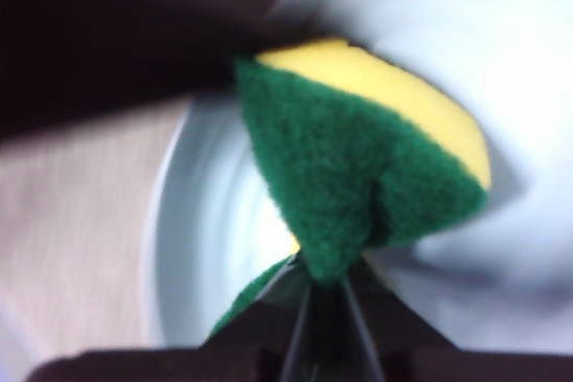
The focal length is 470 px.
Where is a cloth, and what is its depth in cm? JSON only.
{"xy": [361, 157], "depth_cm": 13.7}
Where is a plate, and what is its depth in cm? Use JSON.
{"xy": [570, 116], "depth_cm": 17.2}
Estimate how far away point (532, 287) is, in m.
0.186
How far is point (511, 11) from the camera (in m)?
0.167
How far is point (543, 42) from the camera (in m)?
0.168
